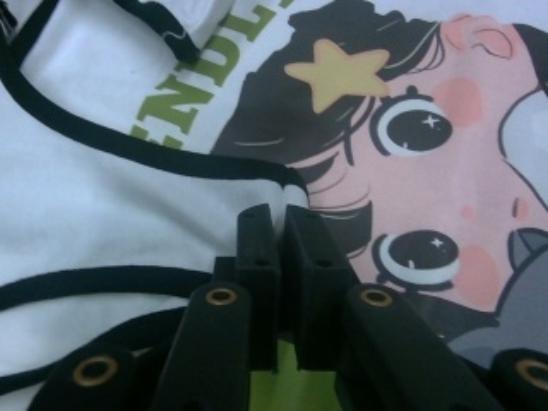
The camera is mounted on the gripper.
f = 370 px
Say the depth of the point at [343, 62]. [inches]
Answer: 5.8 in
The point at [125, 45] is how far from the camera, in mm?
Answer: 159 mm
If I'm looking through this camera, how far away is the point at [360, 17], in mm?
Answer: 154 mm
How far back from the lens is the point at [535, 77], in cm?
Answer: 13.4 cm
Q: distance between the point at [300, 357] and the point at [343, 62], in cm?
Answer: 11.3 cm
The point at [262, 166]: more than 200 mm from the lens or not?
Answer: nope
